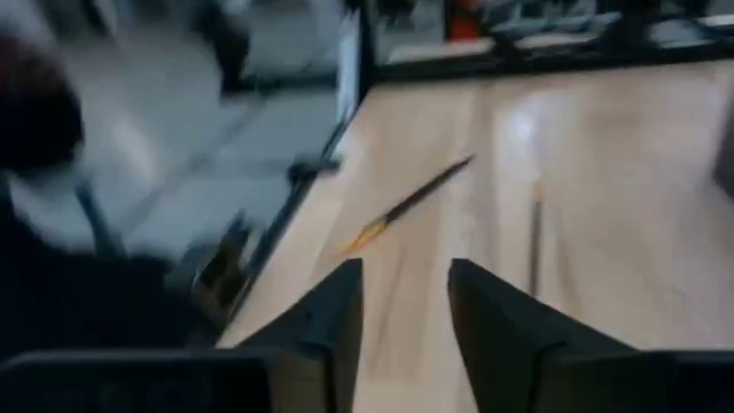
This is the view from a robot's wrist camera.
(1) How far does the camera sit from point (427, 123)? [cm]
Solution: about 46.2 centimetres
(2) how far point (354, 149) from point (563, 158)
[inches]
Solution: about 8.8 inches
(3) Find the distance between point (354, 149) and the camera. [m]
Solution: about 0.442 metres
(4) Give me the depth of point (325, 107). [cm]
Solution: about 57.0 centimetres
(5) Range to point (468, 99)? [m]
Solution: about 0.499 metres
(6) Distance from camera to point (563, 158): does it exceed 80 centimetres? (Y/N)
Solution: N
